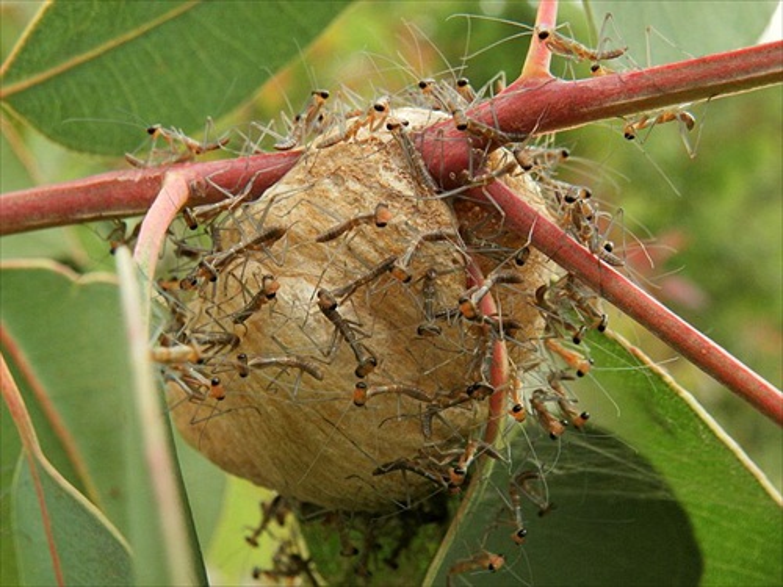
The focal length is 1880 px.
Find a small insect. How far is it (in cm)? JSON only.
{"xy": [176, 146], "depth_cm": 17.7}
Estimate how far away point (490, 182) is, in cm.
15.7
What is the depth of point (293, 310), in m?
0.158
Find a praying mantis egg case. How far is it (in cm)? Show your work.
Position in the image: (378, 313)
Endpoints: (284, 495), (431, 113)
Size in the image = sqrt((431 - 284)^2 + (495 - 113)^2) = 409 px
Physical size: about 3.5 cm
Depth = focal length * physical size / size in the image = 1880 * 3.5 / 409 = 16.1 cm
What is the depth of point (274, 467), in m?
0.171
